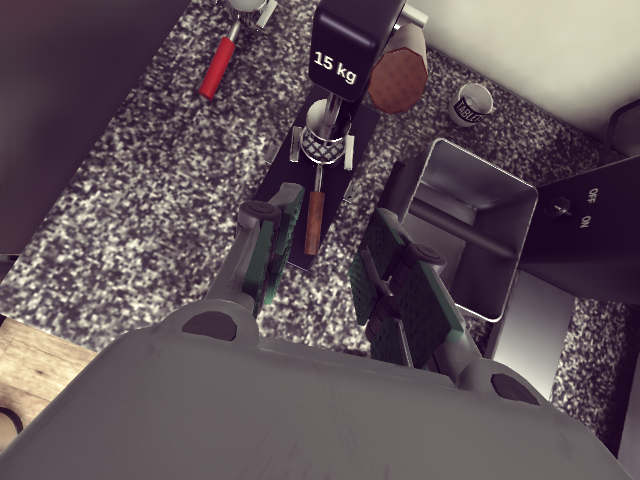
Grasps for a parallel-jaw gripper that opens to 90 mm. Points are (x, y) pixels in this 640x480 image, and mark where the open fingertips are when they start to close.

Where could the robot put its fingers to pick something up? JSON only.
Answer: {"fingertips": [[446, 96], [476, 130]]}

